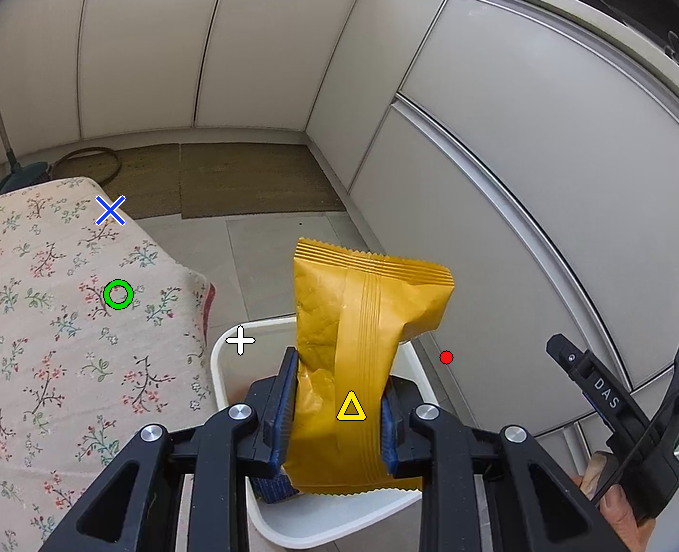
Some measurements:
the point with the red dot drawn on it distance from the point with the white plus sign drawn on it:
0.440m
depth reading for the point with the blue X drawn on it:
0.308m
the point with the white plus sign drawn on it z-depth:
0.280m
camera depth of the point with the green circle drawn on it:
0.247m
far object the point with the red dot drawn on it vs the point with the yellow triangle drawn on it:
the point with the red dot drawn on it
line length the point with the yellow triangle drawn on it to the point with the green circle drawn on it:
0.287m
